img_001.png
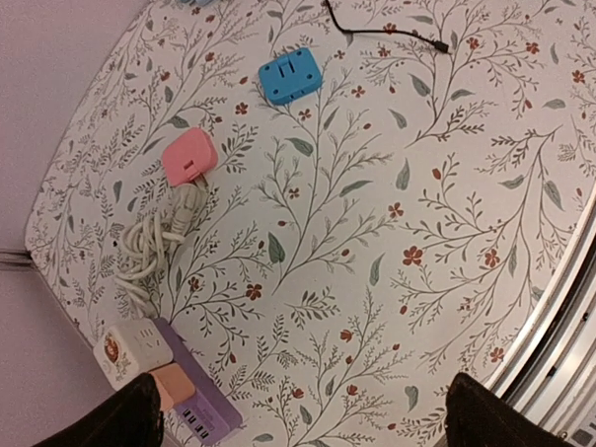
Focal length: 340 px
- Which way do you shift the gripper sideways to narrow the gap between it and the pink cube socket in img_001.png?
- Left
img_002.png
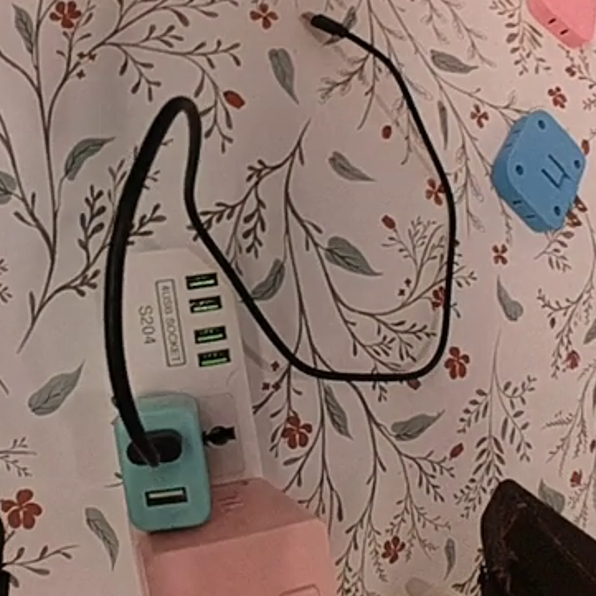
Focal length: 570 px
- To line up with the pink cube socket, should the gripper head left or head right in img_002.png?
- Right
